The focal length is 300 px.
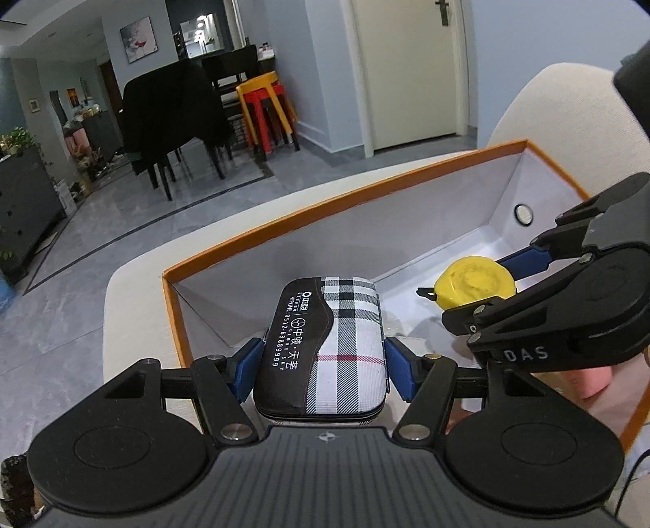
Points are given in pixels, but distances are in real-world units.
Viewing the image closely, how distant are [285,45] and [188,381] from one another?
2114mm

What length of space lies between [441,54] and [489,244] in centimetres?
190.6

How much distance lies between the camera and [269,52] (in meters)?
1.845

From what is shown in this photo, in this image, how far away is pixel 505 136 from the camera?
389 millimetres

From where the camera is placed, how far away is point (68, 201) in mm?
2205

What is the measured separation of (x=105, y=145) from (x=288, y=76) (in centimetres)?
346.9

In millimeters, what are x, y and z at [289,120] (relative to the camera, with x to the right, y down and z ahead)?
(-238, -1043, 1918)

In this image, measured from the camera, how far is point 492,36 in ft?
1.603

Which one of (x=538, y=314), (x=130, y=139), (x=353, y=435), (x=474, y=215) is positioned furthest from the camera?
(x=130, y=139)

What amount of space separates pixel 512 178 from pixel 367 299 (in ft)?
0.653

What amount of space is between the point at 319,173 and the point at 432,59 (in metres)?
1.073

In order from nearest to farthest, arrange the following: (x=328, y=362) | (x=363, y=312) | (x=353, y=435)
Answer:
(x=353, y=435) → (x=328, y=362) → (x=363, y=312)

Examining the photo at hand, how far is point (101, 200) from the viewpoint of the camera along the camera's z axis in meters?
2.238

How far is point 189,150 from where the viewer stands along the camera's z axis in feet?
8.714

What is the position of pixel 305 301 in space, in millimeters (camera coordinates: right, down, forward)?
(-10, 16, 163)

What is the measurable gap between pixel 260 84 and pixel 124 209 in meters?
1.318

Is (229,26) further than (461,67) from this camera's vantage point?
Yes

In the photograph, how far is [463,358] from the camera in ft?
0.663

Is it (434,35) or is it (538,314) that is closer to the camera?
(538,314)

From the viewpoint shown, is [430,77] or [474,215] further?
[430,77]

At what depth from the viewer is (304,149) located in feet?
6.606

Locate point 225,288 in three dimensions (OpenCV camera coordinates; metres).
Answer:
(-0.058, 0.010, 0.173)

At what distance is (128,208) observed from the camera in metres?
1.850
